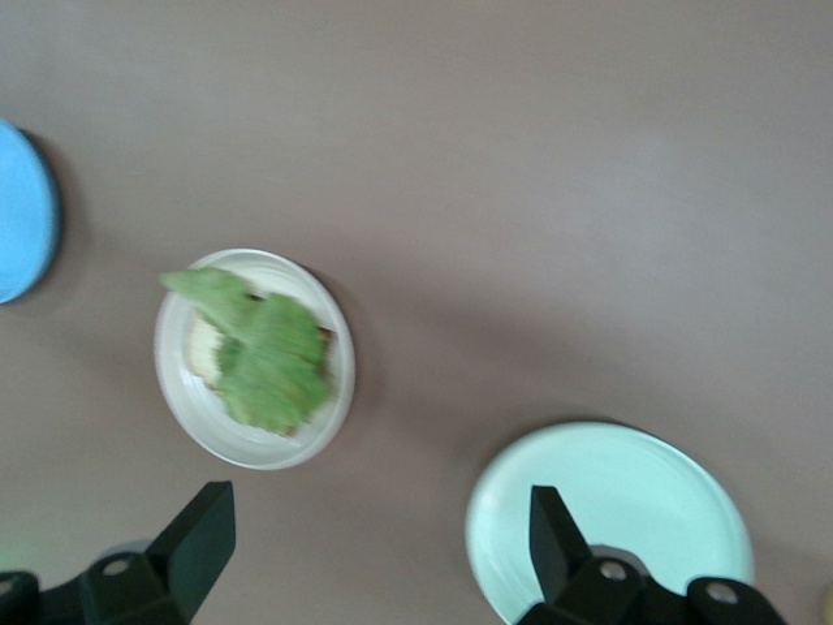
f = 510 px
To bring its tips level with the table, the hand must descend 25.9 centimeters.
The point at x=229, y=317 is 2.8 centimeters above the table.
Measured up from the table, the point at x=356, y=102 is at 0.0 centimeters.
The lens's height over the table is 40.8 centimeters.
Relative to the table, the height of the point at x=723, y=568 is 1.7 centimeters.
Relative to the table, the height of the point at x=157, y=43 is 0.0 centimeters.
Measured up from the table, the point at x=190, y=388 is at 1.7 centimeters.
